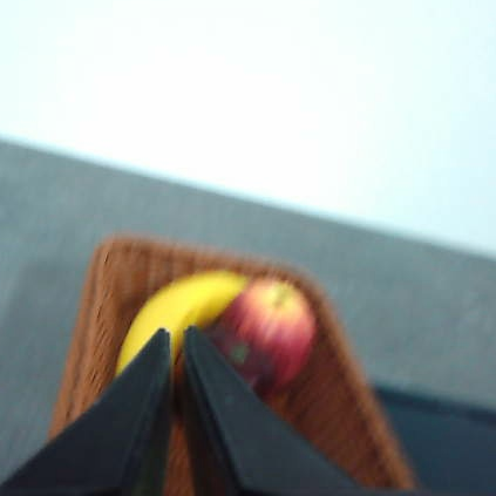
> How far are the tips of the gripper jaws from the banana near (x=190, y=301)? No need to be exact.
0.28 m
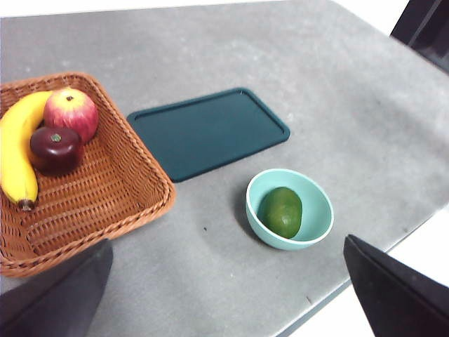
> How far are the tips of the gripper jaws from the banana near (x=24, y=116)? No need to be exact.
0.42 m
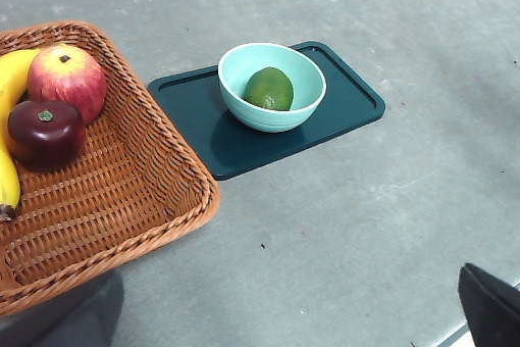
> How far are the tips of the gripper jaws from the red apple near (x=64, y=75)? No need to be exact.
0.38 m
